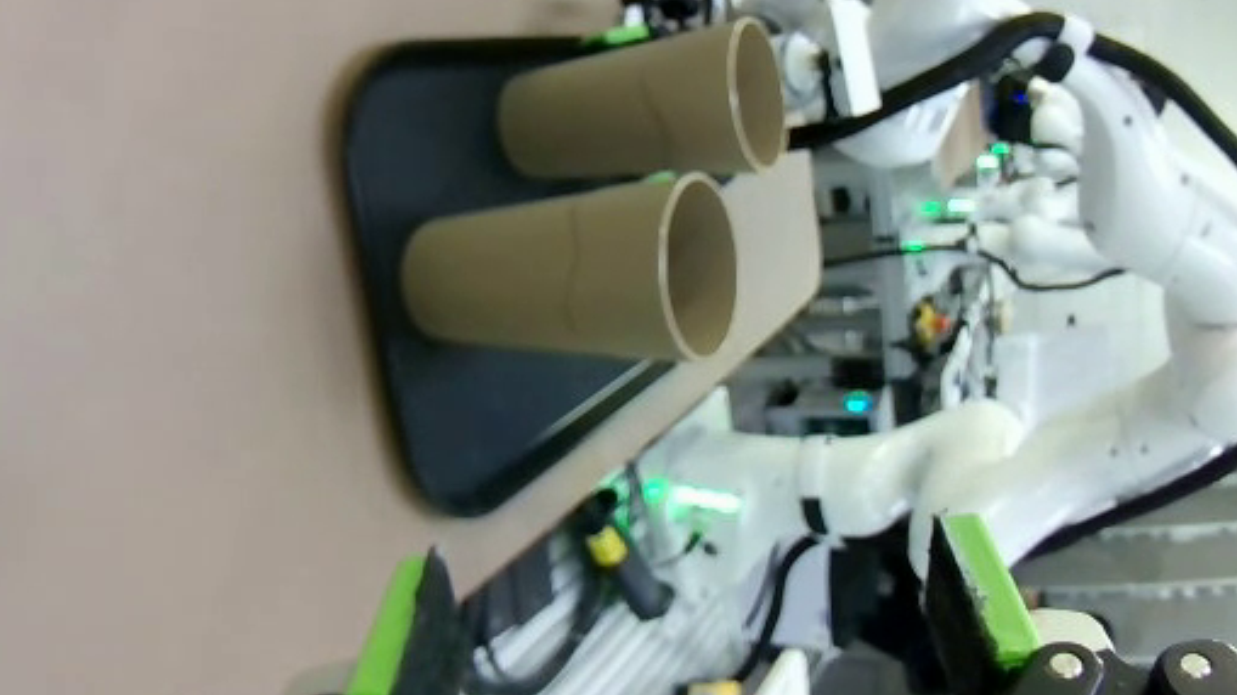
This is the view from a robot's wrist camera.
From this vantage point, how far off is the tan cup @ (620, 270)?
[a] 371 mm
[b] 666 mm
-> [a] 371 mm
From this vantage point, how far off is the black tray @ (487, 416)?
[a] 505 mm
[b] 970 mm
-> [a] 505 mm
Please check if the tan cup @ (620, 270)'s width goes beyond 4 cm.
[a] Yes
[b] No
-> [a] Yes
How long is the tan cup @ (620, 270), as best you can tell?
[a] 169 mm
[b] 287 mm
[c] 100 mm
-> [a] 169 mm
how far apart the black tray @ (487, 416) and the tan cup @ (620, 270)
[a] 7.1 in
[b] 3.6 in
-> [a] 7.1 in
